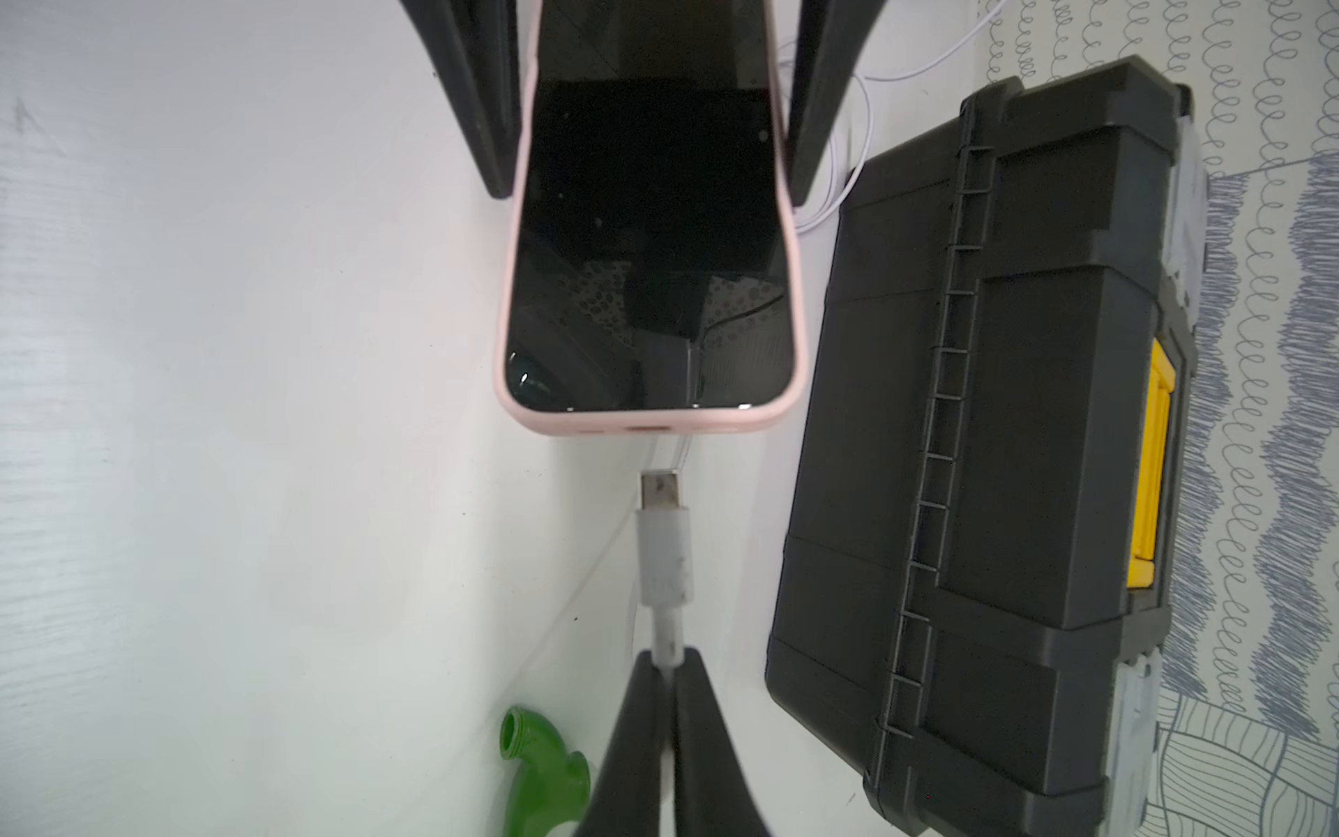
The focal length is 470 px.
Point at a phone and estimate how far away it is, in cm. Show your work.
Pixel: (653, 323)
Edges: (514, 217), (792, 217)
Size in pixels = 792 - 514 = 278 px
Real size ≈ 7.1 cm
Distance = focal length * real size / size in pixels = 470 * 7.1 / 278 = 12.0 cm
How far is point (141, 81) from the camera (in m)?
0.152
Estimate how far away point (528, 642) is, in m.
0.244
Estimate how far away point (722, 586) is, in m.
0.328
